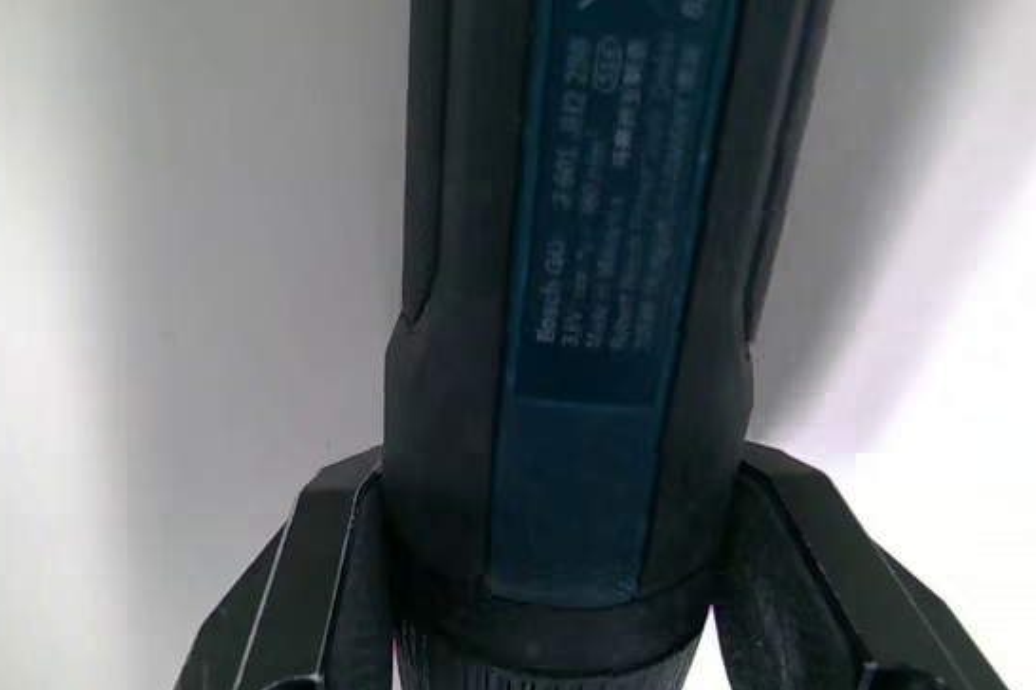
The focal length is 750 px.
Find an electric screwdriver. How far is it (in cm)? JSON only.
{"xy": [608, 114], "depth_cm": 5.7}
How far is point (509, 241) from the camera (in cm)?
6.1
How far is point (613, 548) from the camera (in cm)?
7.0
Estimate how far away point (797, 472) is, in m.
0.077
